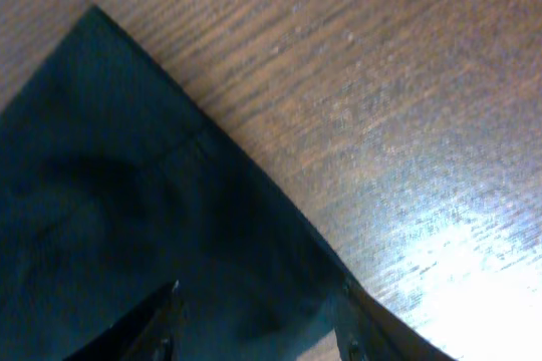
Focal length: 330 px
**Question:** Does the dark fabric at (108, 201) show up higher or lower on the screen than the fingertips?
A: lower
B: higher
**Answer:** B

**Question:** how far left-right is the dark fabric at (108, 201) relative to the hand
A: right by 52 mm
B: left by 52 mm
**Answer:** B

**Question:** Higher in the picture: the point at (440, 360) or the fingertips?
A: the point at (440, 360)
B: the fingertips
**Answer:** B

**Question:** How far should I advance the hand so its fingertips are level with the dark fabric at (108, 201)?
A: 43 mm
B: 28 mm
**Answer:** B

